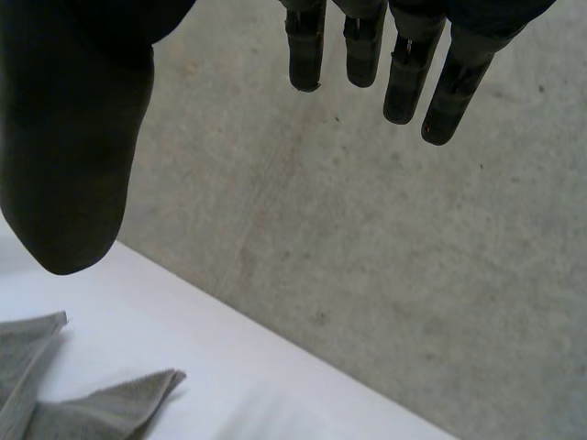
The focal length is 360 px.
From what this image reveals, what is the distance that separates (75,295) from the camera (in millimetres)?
575

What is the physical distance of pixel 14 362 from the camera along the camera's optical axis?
373 mm

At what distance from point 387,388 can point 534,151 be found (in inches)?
18.95

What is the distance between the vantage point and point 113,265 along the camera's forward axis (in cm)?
70.3

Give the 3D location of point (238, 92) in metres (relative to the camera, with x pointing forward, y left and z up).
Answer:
(0.721, 0.103, 0.250)

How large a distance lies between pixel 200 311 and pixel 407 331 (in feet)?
1.25

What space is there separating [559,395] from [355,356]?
13.11 inches

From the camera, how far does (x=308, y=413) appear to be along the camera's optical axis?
526mm

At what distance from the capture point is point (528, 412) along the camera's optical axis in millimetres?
600

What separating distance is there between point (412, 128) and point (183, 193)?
0.47 meters

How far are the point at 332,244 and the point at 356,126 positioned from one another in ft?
0.72

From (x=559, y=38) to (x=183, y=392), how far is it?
77.5 cm

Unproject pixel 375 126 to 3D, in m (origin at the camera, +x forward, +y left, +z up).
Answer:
(0.653, -0.154, 0.163)

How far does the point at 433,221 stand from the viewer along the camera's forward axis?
2.071ft

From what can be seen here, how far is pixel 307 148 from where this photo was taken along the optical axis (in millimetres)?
687

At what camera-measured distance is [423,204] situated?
0.64m

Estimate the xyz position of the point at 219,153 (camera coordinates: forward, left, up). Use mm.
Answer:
(735, 143, 129)

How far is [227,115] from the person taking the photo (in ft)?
2.39
